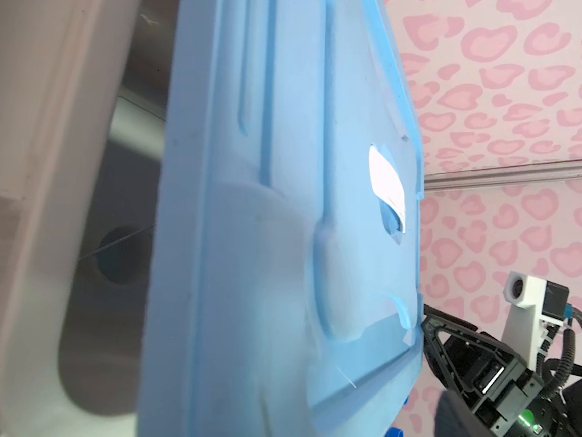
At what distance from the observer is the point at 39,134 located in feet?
0.414

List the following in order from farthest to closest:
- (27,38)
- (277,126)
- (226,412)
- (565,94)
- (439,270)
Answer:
1. (439,270)
2. (565,94)
3. (27,38)
4. (277,126)
5. (226,412)

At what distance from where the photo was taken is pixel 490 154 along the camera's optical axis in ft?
2.363

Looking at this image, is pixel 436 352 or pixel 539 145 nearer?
pixel 436 352

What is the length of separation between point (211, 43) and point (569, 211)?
0.882 meters

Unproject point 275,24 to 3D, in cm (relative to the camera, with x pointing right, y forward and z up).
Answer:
(-0.4, 10.3, 5.5)

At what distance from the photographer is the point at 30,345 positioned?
0.326 ft

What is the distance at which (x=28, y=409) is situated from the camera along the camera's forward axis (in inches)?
3.90

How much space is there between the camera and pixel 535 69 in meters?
0.482

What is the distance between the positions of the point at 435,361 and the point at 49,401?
318 millimetres

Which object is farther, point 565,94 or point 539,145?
point 539,145

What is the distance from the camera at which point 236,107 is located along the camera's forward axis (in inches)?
2.99

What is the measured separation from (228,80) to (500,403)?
0.330m

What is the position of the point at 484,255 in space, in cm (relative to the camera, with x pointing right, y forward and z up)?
(46.8, 77.3, -8.3)

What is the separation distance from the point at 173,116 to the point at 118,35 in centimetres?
7.5

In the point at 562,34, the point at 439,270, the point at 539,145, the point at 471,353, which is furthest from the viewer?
the point at 439,270

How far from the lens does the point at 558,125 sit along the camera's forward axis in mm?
586

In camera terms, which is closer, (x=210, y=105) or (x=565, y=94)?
(x=210, y=105)

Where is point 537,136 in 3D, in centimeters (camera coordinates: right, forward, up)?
(49.8, 63.1, 15.4)

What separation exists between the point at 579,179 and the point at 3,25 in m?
0.929

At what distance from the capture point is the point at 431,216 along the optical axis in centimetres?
87.1

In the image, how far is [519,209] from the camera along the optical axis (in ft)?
2.455

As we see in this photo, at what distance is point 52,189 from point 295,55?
82mm
